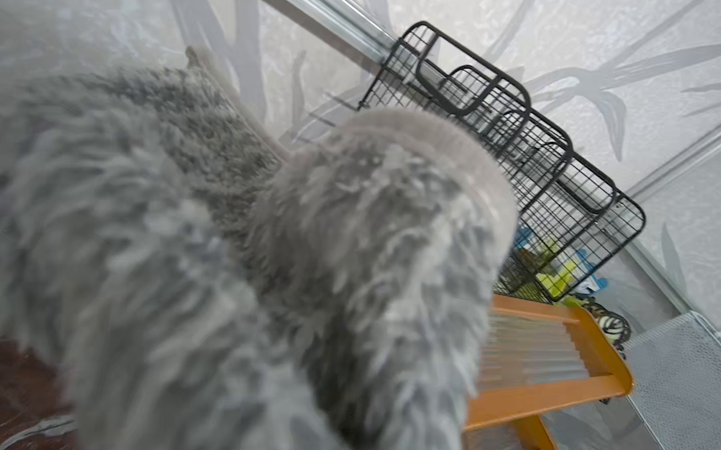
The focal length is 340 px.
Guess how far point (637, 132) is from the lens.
654 mm
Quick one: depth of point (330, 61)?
372 mm
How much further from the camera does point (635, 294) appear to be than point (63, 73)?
497 mm
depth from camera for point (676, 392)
719 mm
